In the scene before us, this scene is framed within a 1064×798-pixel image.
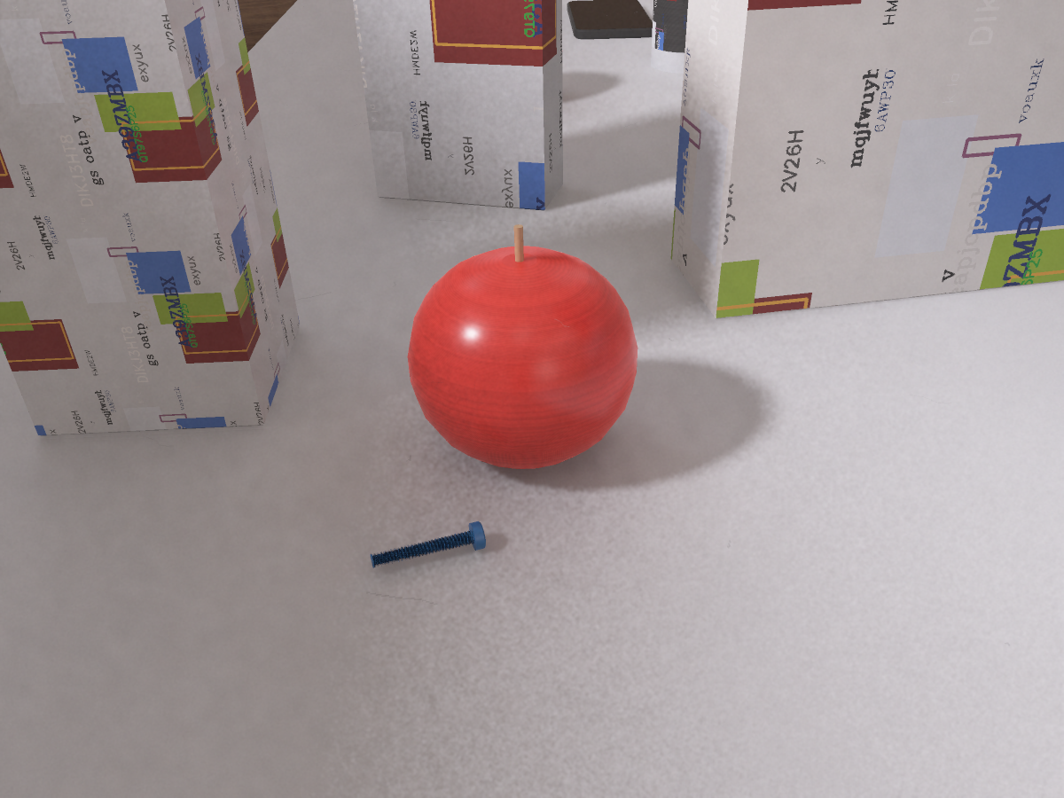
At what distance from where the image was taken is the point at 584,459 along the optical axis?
27.4cm

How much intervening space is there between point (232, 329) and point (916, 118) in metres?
0.248

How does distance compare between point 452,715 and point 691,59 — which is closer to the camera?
point 452,715

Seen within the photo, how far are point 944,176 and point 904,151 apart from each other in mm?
22

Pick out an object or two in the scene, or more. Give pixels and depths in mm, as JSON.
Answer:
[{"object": "phone", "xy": [608, 19], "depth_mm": 823}]

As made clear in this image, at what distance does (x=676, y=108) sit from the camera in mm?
598

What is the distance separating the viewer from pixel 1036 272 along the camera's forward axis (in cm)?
36.2

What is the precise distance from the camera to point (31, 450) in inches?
11.21

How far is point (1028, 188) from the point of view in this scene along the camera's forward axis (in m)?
0.340

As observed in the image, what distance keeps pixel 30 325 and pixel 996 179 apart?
1.123ft

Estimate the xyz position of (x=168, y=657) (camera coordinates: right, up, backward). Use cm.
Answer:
(-8.8, -6.2, -21.2)

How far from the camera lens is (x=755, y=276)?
340 mm

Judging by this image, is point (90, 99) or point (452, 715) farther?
point (90, 99)

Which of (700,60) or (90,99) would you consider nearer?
(90,99)

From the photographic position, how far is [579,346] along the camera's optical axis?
235 millimetres

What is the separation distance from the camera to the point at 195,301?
267 millimetres

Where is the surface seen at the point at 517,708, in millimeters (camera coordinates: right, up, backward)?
(-3, -70, -198)

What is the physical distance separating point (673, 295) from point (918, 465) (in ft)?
0.428
